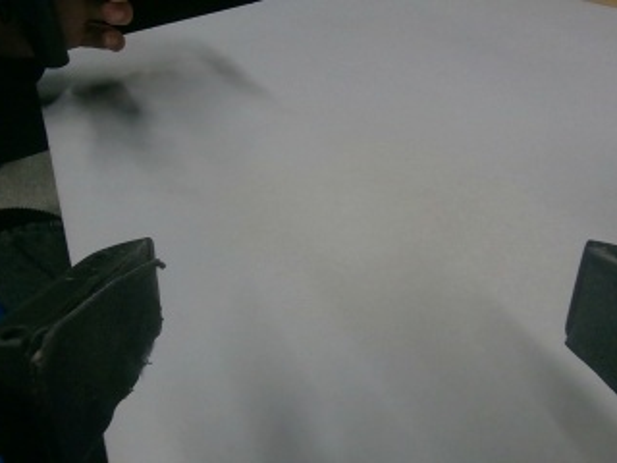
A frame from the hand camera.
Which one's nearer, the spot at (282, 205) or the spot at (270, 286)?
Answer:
the spot at (270, 286)
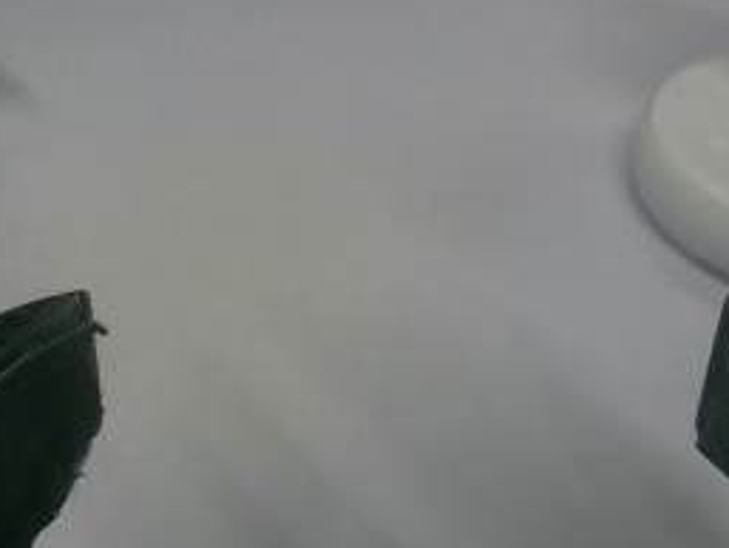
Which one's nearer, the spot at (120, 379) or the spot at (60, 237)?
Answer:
the spot at (120, 379)
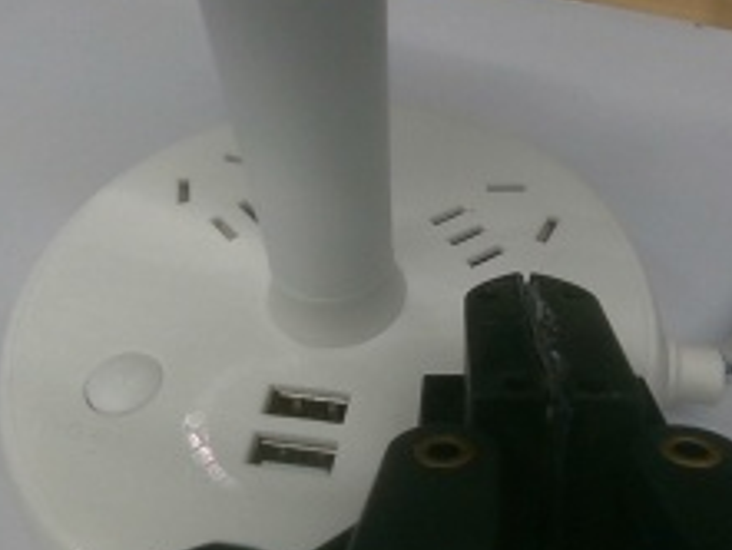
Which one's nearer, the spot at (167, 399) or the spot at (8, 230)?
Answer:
the spot at (167, 399)
